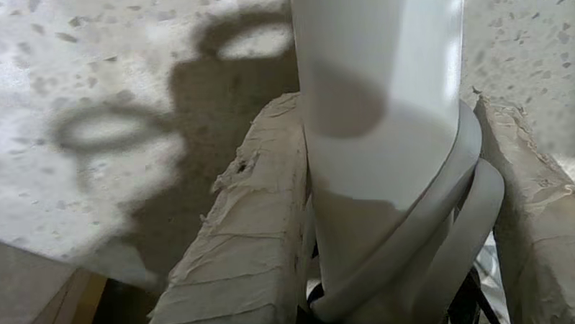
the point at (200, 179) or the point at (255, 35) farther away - the point at (200, 179)
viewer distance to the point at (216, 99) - 5.4 inches
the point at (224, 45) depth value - 5.0 inches
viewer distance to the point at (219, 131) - 5.7 inches
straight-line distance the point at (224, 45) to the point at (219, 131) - 1.1 inches
